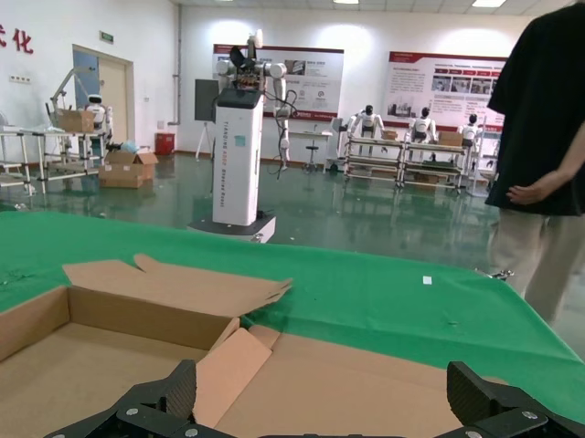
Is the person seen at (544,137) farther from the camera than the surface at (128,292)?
Yep.
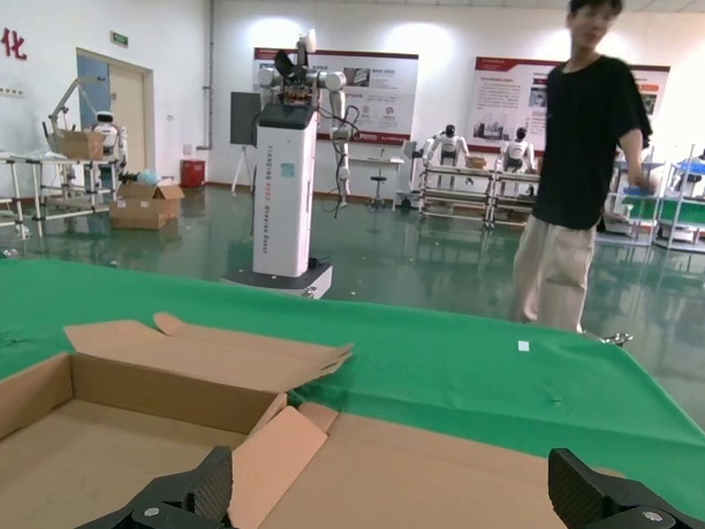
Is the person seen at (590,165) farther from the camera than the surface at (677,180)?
Nope.
